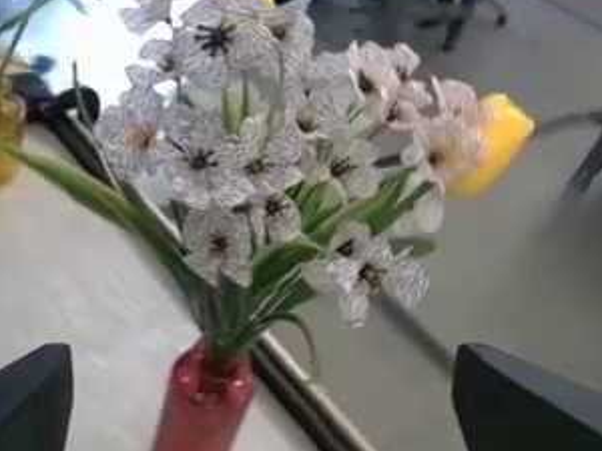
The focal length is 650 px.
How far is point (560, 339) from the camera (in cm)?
202.3
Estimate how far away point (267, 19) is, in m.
0.23
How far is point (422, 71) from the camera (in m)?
3.40
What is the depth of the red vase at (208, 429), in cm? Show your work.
Real size ≈ 4.8 cm
Edge pixels: (161, 414), (234, 438)
Apparent size = √((234 − 161)² + (438 − 414)²) = 77 px
Distance = focal length × real size / apparent size = 650 × 4.8 / 77 = 40.5 cm
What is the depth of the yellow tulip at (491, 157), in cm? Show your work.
Real size ≈ 3.9 cm
Edge pixels: (476, 193), (514, 105)
Apparent size = √((514 − 476)² + (193 − 105)²) = 96 px
Distance = focal length × real size / apparent size = 650 × 3.9 / 96 = 26.4 cm
